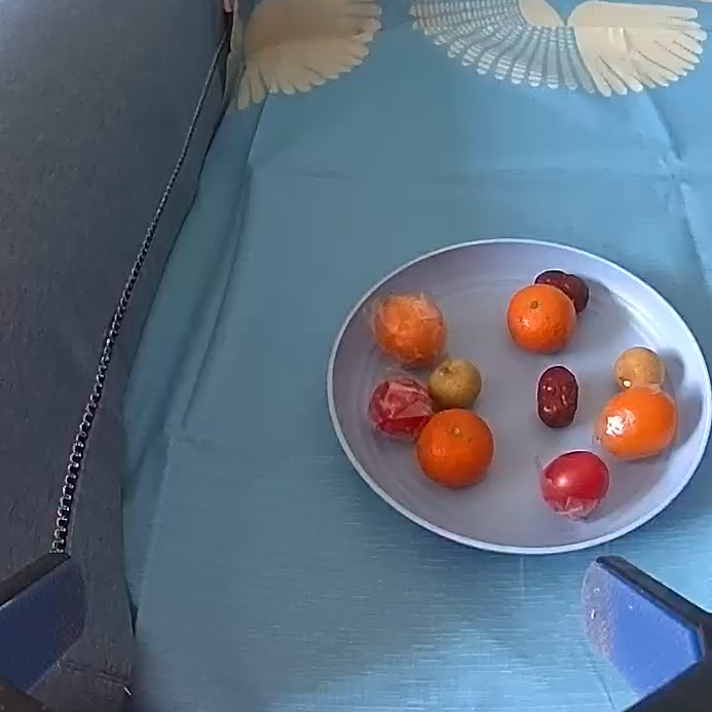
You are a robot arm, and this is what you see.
If an opening were sized for the plate seen at [473, 282] but the plastic-wrapped red fruit seen at [575, 481] needed to pass through, would it be too narrow or too wide?
Answer: Too wide
When sorting by increasing size, is it an error if the plastic-wrapped red fruit seen at [575, 481] comes later than the plate seen at [473, 282]?
Answer: Yes
